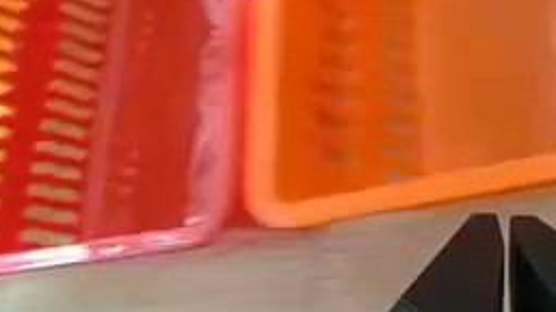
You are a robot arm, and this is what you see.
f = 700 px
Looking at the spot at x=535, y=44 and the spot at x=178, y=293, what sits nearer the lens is the spot at x=535, y=44.
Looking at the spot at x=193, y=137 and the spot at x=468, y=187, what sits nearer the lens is the spot at x=468, y=187.
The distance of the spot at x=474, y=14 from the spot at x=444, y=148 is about 0.039 meters.
